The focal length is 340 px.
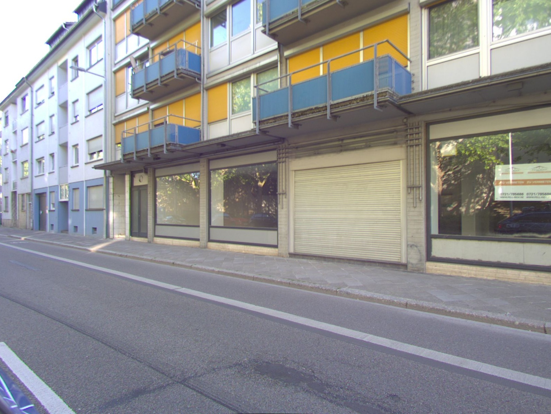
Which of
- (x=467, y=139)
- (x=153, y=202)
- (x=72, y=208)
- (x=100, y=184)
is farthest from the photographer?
(x=72, y=208)

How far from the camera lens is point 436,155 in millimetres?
8206

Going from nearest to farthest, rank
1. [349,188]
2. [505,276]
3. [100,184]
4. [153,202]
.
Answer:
[505,276]
[349,188]
[153,202]
[100,184]

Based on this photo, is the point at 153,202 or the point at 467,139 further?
the point at 153,202

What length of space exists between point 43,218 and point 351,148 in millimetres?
28320

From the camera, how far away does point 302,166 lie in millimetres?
10165

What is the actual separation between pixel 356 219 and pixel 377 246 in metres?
0.88

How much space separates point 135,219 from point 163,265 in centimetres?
733

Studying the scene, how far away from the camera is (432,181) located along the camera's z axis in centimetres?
784

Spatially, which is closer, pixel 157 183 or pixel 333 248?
pixel 333 248

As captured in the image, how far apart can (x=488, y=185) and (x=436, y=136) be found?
7.63m

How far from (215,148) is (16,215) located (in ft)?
106

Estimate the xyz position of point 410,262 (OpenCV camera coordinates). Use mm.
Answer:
(3170, 1261, 8112)

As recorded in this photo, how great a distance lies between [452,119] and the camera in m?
7.54

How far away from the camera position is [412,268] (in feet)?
26.2

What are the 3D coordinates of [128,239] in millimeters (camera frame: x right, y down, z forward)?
(-7343, 1590, 17118)

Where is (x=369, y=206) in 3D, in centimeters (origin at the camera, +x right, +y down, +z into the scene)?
(240, -2, 884)

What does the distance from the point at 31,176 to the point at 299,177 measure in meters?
28.5

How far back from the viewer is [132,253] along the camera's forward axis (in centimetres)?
1295

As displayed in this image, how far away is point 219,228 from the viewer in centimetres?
1262

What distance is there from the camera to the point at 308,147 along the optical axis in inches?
395

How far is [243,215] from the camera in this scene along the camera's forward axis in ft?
65.6
